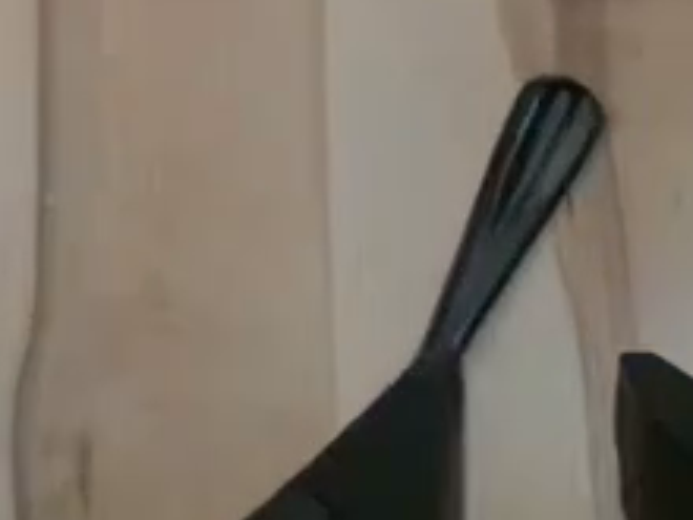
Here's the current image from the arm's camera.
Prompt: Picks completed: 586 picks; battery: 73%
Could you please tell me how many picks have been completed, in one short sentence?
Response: 586 picks have been completed.

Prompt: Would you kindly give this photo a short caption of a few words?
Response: Glossy dark handle on pale wood

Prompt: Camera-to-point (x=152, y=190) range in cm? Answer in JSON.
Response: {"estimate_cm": 19.4}

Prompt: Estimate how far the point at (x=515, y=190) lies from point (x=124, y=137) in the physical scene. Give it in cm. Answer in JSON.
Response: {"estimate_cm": 7.4}

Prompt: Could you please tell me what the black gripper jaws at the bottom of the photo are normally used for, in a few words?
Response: Grasping and holding objects

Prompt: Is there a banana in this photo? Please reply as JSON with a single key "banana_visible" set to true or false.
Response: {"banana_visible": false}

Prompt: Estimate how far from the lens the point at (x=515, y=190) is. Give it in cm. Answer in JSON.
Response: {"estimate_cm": 18.7}

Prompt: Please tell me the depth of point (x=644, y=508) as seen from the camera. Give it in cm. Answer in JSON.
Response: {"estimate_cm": 9.3}

